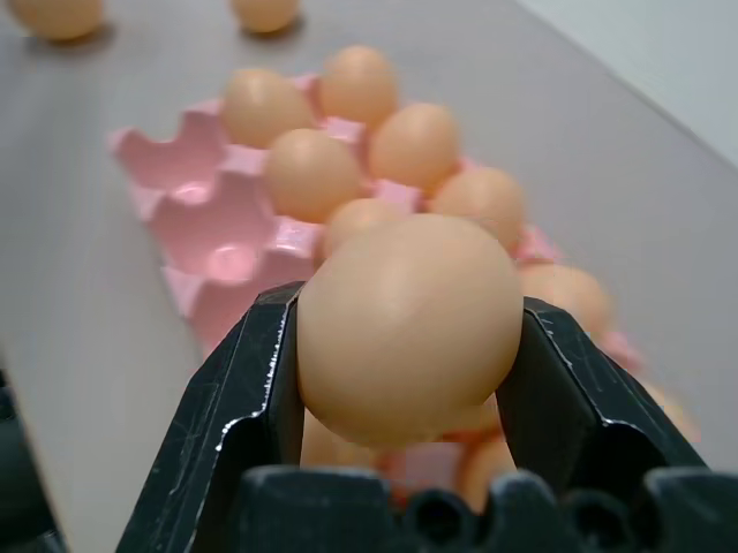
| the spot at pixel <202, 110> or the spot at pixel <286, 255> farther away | spot at pixel <202, 110> |
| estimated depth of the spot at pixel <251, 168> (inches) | 7.4 |
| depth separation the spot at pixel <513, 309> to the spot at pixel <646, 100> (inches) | 9.0 |
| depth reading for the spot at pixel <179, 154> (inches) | 8.5 |
